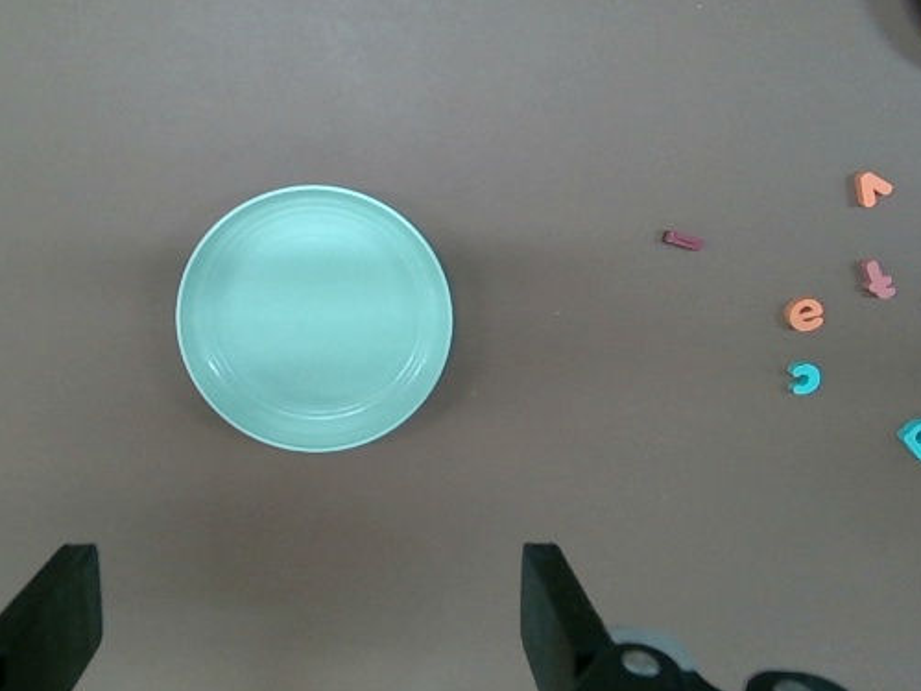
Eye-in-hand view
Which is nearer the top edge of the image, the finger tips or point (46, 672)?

the finger tips

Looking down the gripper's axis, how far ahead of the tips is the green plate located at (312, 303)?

approximately 36.5 centimeters

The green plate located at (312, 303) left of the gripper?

yes

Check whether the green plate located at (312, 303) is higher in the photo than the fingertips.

yes

